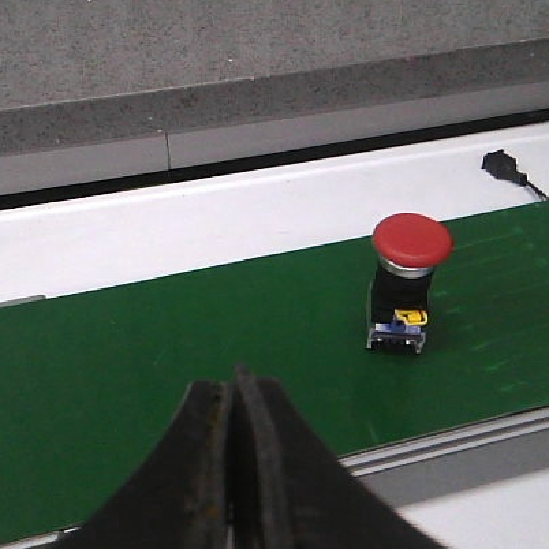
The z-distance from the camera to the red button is 33 cm.
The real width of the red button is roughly 4 cm.
